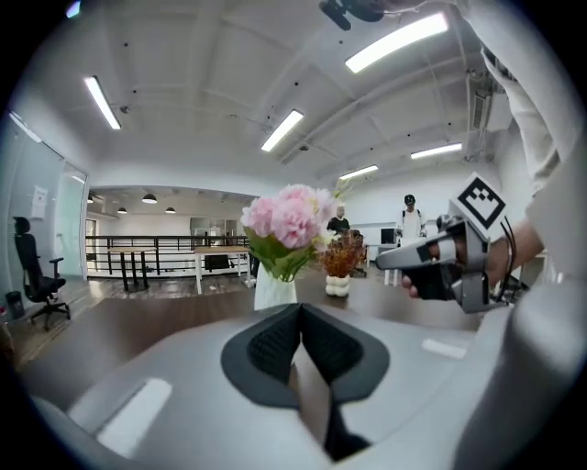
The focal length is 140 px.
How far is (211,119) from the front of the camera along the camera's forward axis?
228.9 centimetres

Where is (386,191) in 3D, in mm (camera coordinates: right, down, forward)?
(2996, -1406, 4033)

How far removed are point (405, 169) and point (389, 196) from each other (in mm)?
1032

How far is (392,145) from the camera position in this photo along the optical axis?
2795mm

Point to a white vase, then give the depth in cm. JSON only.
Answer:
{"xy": [274, 289], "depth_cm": 18.8}

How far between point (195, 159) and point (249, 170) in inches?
54.73

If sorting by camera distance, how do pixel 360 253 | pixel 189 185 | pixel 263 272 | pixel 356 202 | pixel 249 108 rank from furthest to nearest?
pixel 356 202 → pixel 189 185 → pixel 249 108 → pixel 360 253 → pixel 263 272

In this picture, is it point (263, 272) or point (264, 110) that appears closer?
point (263, 272)

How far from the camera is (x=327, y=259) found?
53.1cm

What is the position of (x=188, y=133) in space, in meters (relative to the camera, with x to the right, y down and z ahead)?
(-2.659, -2.470, 2.449)

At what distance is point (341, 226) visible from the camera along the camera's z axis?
9.044 ft

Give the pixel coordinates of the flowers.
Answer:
(288,219)

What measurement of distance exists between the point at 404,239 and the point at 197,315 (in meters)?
2.269

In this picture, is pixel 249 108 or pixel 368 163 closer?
pixel 249 108

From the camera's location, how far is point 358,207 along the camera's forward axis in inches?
191.19

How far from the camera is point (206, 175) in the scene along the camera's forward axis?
112.63 inches

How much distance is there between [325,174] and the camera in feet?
15.094

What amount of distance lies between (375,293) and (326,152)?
329.2 centimetres

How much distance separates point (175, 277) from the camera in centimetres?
252.8
